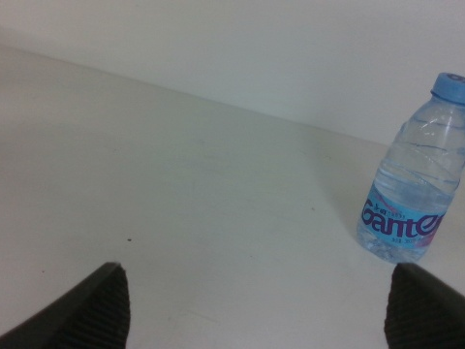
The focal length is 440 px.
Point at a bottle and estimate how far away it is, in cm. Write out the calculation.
Pixel: (416, 183)
Endpoints: (383, 259), (460, 76)
Span in the image = √((460 - 383)² + (259 - 76)²) = 199 px
True span ≈ 16.6 cm
Distance = focal length · true span / span in the image = 440 · 16.6 / 199 = 36.7 cm
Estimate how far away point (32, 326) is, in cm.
8.3
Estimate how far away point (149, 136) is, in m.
0.533
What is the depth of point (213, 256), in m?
0.369
